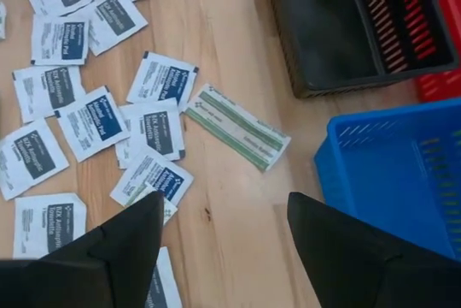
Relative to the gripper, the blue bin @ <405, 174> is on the right.
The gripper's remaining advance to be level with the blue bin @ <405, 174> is 0.112 metres.
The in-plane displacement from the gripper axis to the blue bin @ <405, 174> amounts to 0.159 metres right and 0.040 metres down.
